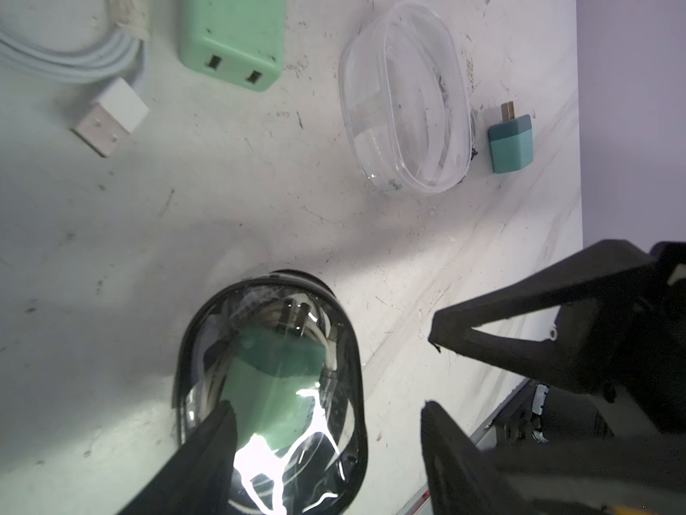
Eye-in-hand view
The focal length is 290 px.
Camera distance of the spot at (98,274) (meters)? 0.110 m
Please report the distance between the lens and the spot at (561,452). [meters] 0.075 m
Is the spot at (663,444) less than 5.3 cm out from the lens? no
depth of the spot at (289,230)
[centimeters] 16.0 cm
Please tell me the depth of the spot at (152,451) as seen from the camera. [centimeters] 12.3 cm
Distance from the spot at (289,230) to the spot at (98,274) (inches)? 3.3 in
